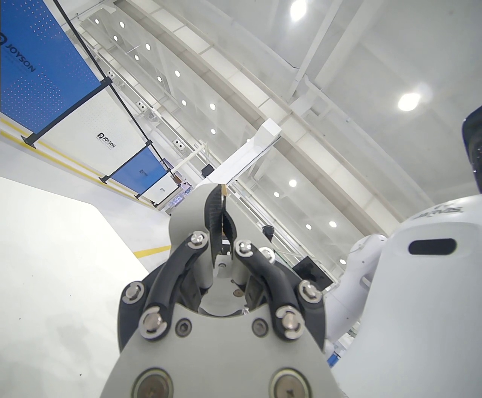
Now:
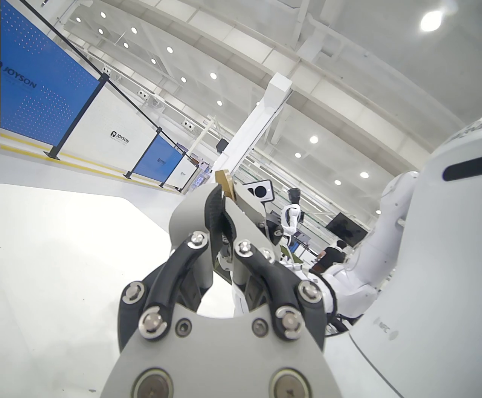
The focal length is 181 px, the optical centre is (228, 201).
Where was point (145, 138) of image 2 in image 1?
[133, 147]
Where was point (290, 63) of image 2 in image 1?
[283, 113]
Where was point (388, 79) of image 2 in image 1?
[363, 145]
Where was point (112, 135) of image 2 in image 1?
[99, 136]
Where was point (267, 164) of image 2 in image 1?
[246, 196]
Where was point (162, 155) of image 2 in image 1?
[145, 167]
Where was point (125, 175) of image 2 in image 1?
[101, 178]
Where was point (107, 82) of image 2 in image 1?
[108, 85]
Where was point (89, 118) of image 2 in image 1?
[80, 114]
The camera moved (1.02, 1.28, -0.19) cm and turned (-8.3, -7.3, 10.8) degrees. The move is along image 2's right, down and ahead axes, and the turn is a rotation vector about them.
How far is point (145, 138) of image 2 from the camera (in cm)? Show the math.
In image 1: (133, 147)
Lens distortion: small
Corrected for the turn = (133, 147) rotated by (8.3, 7.3, -10.8) degrees = (146, 138)
Parallax in x = 146 - 145 = 1 px, too small to triangulate
Estimated depth ≈ 327.1 cm
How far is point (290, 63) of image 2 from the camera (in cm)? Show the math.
In image 1: (283, 113)
Lens distortion: small
Corrected for the turn = (283, 113) rotated by (8.3, 7.3, -10.8) degrees = (293, 60)
Parallax in x = 293 - 290 = 3 px, too small to triangulate
Estimated depth ≈ 347.6 cm
